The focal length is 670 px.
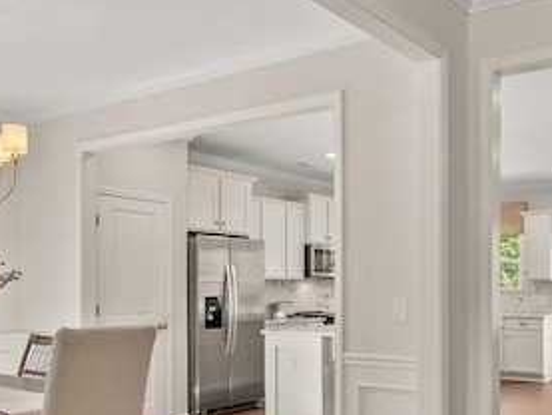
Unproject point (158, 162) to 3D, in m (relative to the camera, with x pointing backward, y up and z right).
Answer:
(-6.28, 0.36, -1.02)

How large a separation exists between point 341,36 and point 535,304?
6559 millimetres

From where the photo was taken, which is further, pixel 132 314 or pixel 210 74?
pixel 132 314

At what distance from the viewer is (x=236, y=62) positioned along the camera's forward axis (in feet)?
14.5

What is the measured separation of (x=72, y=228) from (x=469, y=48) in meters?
3.50

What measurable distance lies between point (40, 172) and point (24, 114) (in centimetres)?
47

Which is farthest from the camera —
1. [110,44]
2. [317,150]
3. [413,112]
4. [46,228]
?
[317,150]

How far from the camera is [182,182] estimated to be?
6.48 meters

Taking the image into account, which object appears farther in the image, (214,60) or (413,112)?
(214,60)

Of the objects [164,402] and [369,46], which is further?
[164,402]

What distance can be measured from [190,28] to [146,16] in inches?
9.7

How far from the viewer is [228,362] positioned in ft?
21.5

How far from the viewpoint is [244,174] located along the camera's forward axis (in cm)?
762

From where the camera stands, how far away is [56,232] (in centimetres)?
571

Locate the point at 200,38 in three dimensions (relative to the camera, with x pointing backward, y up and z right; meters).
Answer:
(-4.14, 0.94, -0.41)

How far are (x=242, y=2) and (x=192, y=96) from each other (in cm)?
119

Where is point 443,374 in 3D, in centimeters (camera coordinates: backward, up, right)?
(-298, -77, 78)

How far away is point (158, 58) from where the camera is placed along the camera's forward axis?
453 cm

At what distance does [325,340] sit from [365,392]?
6.05 feet

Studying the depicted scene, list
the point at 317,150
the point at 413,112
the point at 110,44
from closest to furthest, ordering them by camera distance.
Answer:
the point at 413,112
the point at 110,44
the point at 317,150

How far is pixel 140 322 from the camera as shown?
5974 mm

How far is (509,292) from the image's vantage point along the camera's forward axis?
9.27 meters

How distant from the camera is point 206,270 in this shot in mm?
6509
